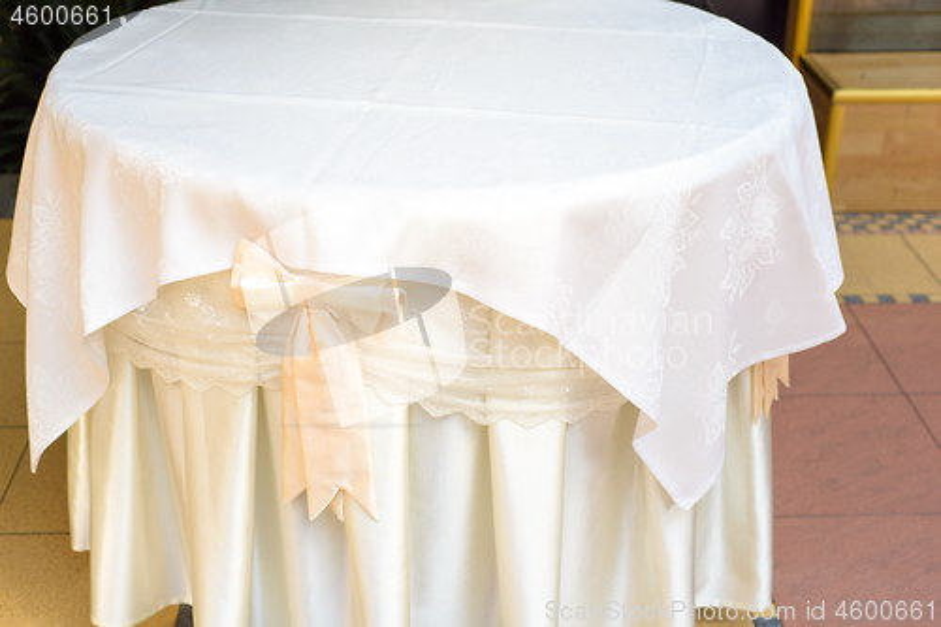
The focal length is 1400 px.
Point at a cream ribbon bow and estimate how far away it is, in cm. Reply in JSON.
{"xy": [318, 375], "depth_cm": 162.9}
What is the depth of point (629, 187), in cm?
156.7
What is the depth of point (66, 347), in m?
1.793
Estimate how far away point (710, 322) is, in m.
1.648
